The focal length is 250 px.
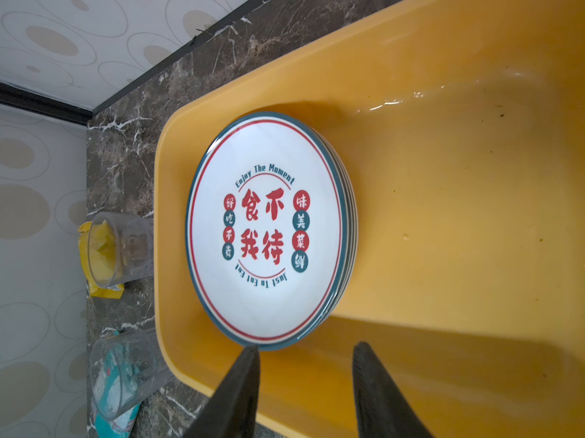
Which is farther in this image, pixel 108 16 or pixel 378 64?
pixel 108 16

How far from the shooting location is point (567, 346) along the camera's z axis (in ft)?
0.449

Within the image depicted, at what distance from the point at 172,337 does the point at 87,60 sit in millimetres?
479

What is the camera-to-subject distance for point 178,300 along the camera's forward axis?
28.0cm

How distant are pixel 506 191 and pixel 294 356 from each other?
217 millimetres

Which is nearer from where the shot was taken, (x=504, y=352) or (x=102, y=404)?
(x=504, y=352)

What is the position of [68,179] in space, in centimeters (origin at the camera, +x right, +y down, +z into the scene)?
(-51.6, -8.7, 60.3)

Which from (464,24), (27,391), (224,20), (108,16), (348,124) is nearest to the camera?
(464,24)

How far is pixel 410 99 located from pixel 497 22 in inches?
2.62

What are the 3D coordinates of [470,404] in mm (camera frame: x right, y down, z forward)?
(121, 118, 159)

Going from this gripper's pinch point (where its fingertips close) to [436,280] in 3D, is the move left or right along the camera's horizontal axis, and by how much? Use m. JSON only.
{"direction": "right", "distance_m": 0.104}

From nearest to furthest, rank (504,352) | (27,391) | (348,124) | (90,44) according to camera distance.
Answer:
(504,352) → (348,124) → (90,44) → (27,391)

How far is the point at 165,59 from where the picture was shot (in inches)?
16.97

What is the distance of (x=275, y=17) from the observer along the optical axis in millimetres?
276

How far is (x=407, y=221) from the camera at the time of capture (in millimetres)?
191

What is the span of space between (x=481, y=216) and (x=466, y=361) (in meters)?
0.097

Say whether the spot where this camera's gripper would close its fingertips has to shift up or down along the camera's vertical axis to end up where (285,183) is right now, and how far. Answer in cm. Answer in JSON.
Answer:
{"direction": "up", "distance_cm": 8.1}

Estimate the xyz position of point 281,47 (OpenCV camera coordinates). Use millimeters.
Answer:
(-11, -177, 271)

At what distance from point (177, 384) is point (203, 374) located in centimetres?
18.4

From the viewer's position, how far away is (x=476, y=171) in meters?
0.165

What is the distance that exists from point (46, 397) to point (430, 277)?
2.595 feet

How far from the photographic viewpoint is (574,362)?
0.134 metres

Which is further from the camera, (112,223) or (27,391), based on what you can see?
(27,391)

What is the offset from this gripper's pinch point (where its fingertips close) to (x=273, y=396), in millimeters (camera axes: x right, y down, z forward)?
(-19, 84, 106)

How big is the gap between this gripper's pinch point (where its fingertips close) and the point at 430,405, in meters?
0.139

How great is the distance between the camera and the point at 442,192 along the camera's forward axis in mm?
177

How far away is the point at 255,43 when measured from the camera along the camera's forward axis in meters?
0.293
